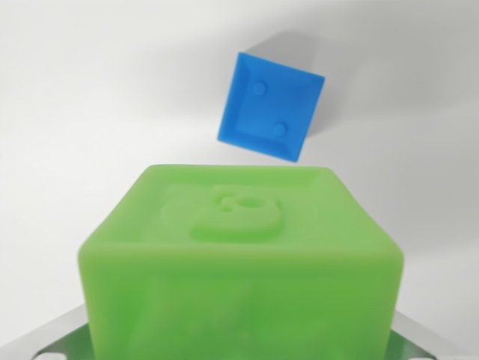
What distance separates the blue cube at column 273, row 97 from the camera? Estimated at 23.2 cm.
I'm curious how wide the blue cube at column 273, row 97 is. Best guess: 5.2 cm.
